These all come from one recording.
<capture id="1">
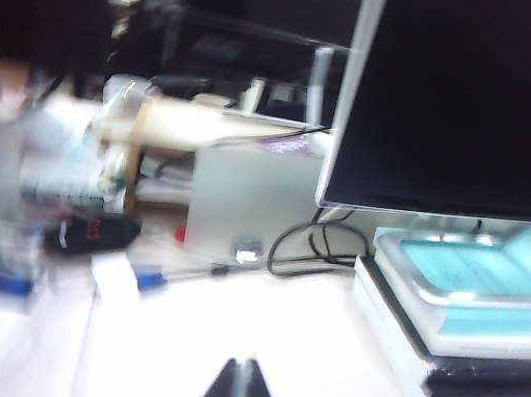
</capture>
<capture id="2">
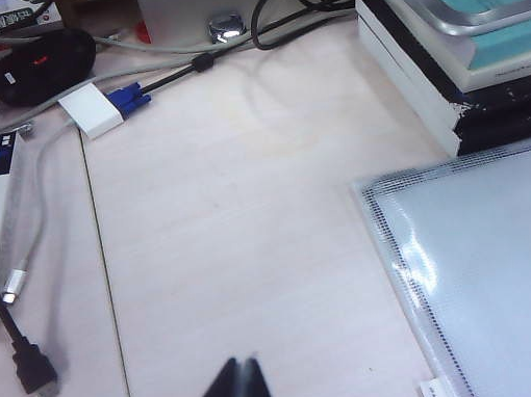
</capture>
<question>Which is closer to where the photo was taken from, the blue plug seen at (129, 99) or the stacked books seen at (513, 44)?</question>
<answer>The stacked books.</answer>
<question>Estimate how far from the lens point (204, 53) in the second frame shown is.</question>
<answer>20.8 inches.</answer>
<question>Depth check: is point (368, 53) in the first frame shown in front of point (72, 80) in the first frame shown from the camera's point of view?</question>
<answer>Yes</answer>
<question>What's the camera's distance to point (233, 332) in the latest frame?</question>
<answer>Roughly 13.9 inches.</answer>
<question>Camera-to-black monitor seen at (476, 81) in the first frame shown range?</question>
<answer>16.5 inches, roughly.</answer>
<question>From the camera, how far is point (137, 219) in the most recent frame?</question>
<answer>Estimated at 16.4 inches.</answer>
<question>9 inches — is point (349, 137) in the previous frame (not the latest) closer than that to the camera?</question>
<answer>No</answer>
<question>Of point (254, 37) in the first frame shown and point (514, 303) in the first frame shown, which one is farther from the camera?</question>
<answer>Point (254, 37) in the first frame shown is further.</answer>
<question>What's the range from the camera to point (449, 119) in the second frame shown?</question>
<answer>That's 16.4 inches.</answer>
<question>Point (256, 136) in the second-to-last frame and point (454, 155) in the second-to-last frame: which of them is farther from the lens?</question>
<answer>Point (256, 136) in the second-to-last frame, it's more distant.</answer>
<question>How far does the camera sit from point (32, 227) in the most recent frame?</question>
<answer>Depth: 16.4 inches.</answer>
